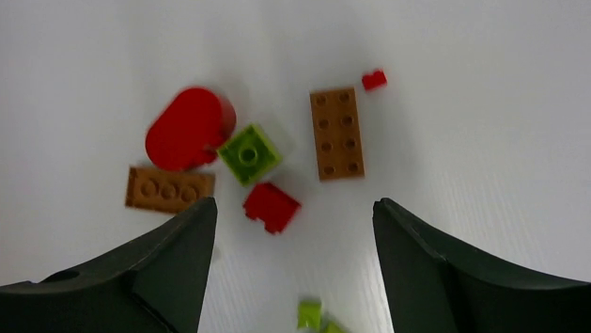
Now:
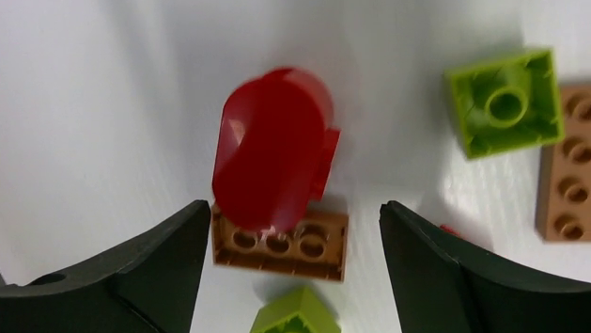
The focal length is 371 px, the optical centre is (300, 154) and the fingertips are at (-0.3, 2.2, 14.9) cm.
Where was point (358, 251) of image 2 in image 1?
[221, 203]
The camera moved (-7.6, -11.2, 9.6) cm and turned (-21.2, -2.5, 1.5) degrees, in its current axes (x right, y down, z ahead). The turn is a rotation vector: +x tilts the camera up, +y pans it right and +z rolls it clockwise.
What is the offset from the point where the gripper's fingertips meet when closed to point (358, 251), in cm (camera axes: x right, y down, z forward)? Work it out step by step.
Match in image 1: (221, 203)
Lens distortion: small
Corrected for the turn = (221, 203) rotated by (21.2, 2.5, -1.5) degrees = (236, 66)
Disparity in y = 66 - 251 = -185 px
Pixels from centre = 66 - 154 = -88 px
Depth = (focal length · move down - pixels from centre · move ahead) / disparity = (371 · (-11.2) - (-88) · 9.6) / (-185) = (-4155.2 - (-844.8)) / (-185) = -3310.4 / (-185) = 17.9 cm
Right of the camera = (x - centre x) · depth / focal length = (358 - 300) · 17.9 / 371 = 2.8 cm
Down from the camera = (y - centre y) · depth / focal length = (251 - 154) · 17.9 / 371 = 4.7 cm
Offset = (right, down, depth) - fingertips = (2.8, 4.7, 17.9) - (-0.3, 2.2, 14.9) = (3.1, 2.5, 3.0) cm
Would the fingertips close on that exact spot? no
